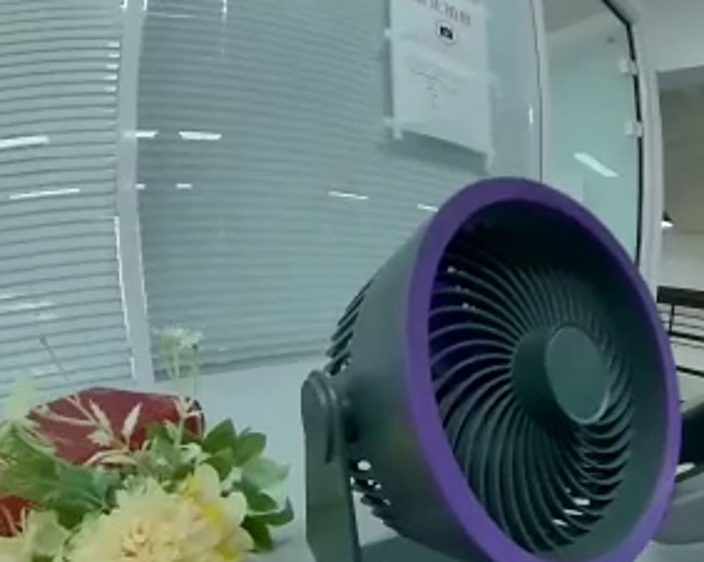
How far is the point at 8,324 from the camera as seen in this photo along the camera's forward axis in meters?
0.51

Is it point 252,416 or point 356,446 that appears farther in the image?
point 252,416

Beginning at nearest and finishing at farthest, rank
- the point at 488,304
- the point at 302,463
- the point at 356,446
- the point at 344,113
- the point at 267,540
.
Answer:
1. the point at 356,446
2. the point at 488,304
3. the point at 267,540
4. the point at 302,463
5. the point at 344,113

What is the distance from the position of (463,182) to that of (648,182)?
53.34 inches

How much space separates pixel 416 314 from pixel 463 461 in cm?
4.9

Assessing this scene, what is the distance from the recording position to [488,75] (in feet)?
3.42

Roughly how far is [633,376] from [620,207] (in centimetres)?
182.9

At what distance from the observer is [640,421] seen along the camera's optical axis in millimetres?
138

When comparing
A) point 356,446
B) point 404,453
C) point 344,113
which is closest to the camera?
point 404,453

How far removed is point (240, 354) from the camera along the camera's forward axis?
0.71 metres

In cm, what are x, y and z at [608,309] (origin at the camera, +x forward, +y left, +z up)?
(15.8, -11.7, -0.6)

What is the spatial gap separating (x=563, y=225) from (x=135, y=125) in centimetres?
70.6

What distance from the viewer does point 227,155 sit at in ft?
2.34

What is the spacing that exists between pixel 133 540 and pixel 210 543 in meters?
0.03

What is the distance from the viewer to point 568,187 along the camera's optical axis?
1331 millimetres

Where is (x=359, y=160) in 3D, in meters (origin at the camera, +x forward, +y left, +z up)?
(0.847, -0.016, 0.260)

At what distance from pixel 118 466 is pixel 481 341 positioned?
0.501 ft

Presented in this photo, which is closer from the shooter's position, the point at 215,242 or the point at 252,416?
the point at 252,416

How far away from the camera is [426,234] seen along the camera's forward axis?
0.12 meters

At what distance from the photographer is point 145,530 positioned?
4.14 inches

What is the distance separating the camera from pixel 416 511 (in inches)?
3.61

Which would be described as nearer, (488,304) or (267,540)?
(488,304)

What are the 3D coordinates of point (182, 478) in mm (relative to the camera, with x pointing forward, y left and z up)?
(143, 77, -83)
